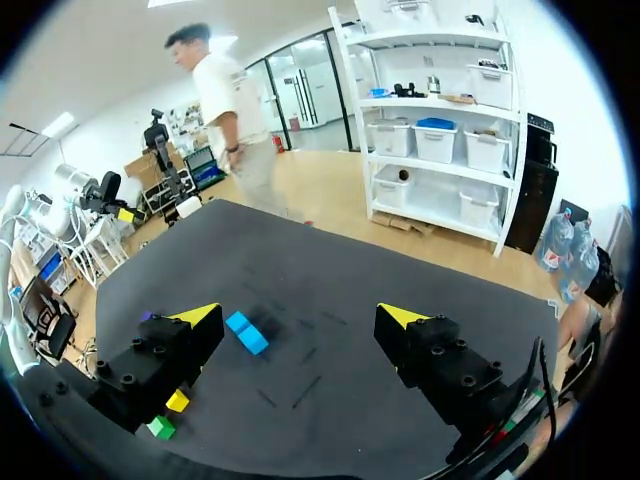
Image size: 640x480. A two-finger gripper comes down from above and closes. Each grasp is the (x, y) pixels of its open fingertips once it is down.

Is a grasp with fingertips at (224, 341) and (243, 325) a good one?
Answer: No

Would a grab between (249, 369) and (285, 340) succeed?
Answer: No

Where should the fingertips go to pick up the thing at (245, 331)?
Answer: [[237, 344], [260, 325]]

